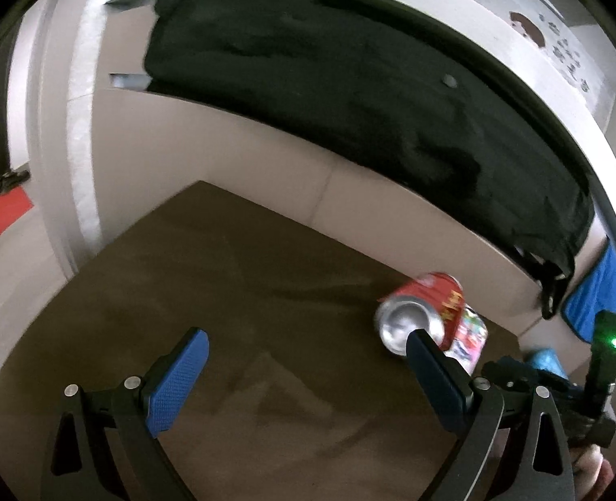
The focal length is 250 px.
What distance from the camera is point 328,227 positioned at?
313mm

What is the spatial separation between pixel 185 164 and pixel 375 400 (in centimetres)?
36.6

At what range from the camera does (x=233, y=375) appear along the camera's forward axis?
147 mm

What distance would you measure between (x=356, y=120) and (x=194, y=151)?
22.1cm

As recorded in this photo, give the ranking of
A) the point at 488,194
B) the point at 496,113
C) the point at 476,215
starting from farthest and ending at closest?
the point at 476,215, the point at 488,194, the point at 496,113

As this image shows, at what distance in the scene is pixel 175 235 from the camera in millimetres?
217

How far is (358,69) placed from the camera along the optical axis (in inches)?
7.38

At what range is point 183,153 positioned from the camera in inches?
12.01

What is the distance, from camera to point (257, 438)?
0.120 metres

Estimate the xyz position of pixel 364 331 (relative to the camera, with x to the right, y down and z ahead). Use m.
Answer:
(0.052, 0.074, 0.217)

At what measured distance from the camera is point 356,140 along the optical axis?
227 mm

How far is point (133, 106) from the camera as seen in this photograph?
27.5 cm

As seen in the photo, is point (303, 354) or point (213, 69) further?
point (213, 69)

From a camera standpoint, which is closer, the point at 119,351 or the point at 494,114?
the point at 119,351

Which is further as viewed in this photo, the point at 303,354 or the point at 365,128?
the point at 365,128

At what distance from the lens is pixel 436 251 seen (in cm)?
28.7

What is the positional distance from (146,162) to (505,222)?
0.523m

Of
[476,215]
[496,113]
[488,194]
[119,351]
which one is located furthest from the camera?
[476,215]

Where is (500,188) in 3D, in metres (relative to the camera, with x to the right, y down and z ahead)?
(0.210, -0.070, 0.206)

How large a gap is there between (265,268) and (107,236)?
1.711 feet

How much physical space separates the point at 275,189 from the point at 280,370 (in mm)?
215

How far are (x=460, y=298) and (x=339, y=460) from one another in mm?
193

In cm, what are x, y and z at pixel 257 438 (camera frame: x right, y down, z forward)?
(-3.1, 11.6, 12.0)
